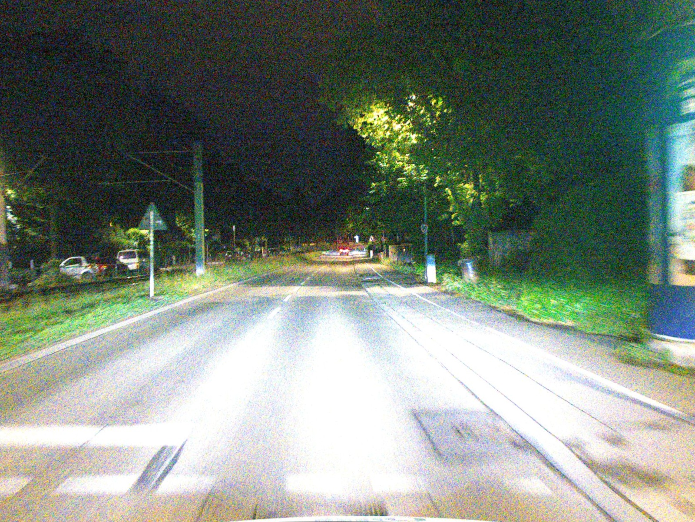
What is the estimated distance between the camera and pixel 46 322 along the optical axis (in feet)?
45.5

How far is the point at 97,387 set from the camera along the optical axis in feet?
25.8

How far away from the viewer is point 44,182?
120 feet

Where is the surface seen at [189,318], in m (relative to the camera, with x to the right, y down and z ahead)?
(-3.65, 1.25, 16.13)

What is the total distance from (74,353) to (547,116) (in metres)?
18.6

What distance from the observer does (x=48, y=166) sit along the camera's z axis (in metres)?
36.1

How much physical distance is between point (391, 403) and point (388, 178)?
26.0 metres

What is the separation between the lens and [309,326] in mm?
14209

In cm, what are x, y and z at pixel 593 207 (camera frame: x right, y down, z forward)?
(433, -90, 1245)

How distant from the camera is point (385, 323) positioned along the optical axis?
1494cm

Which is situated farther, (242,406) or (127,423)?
(242,406)

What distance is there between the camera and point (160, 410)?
6.83 meters

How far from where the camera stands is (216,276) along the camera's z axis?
32.0m

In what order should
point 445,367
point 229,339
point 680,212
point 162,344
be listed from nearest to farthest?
point 680,212 → point 445,367 → point 162,344 → point 229,339

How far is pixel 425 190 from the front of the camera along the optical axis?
104ft

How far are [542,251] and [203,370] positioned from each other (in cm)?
780

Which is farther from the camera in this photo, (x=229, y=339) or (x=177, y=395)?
(x=229, y=339)

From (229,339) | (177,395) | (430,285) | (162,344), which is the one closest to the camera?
(177,395)

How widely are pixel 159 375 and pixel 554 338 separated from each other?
19.9ft

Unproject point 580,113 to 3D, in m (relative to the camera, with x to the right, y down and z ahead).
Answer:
(8.39, -5.05, 25.38)

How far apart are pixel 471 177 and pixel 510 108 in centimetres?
582

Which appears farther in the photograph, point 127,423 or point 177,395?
point 177,395

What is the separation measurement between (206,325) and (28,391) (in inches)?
275
